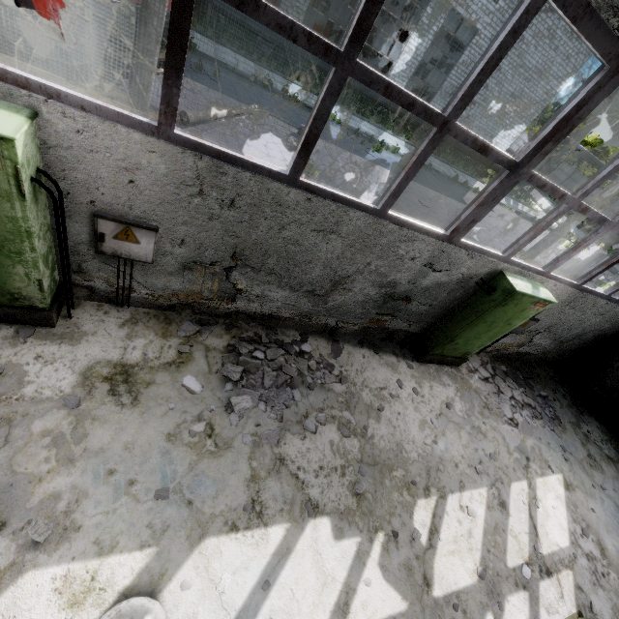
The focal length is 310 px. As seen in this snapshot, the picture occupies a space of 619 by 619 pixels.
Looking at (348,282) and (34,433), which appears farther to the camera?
(348,282)

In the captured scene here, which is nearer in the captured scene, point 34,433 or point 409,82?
point 34,433

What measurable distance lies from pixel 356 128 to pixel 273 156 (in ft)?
31.1

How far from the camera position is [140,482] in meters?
3.39

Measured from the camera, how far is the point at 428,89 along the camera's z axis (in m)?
27.9

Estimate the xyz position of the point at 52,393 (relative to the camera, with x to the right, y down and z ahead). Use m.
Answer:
(-2.93, 0.95, 3.53)

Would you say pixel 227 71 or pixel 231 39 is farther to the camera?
pixel 231 39

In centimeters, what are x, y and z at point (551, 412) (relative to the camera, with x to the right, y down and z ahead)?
(633, 269, 809)

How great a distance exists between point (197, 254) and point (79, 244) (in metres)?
1.30

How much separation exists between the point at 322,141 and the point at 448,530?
13.8 m

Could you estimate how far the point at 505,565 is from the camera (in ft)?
15.7

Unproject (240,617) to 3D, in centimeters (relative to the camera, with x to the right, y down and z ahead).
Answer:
(-69, 308, 309)

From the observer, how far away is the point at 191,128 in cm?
895

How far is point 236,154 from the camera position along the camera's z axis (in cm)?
321

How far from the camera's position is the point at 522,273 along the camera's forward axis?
571 centimetres

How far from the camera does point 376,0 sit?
96.1 inches

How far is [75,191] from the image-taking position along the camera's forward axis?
3.15 meters

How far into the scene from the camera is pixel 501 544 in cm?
498

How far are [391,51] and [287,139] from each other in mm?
30392

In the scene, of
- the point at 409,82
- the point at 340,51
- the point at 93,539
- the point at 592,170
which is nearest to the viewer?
the point at 340,51

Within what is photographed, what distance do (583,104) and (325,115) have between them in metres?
2.91

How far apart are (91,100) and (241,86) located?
12.9 metres

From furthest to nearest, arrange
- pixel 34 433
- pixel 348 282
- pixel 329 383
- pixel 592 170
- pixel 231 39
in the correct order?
1. pixel 592 170
2. pixel 231 39
3. pixel 329 383
4. pixel 348 282
5. pixel 34 433
